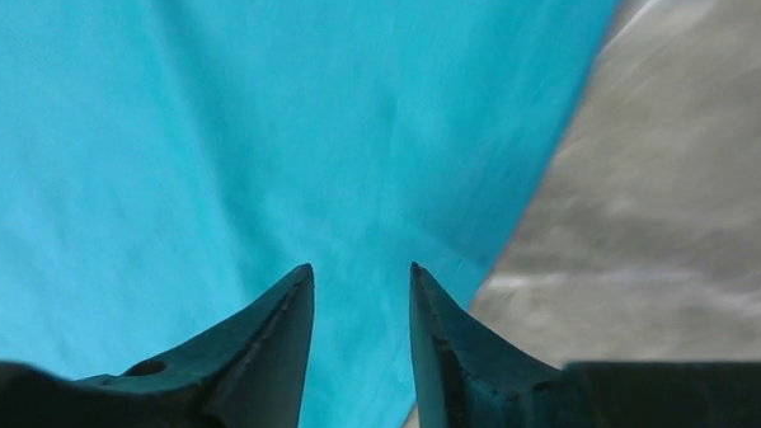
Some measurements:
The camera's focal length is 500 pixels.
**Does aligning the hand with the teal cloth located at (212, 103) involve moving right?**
Nope.

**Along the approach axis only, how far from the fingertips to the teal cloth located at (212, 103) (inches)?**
2.8 inches.

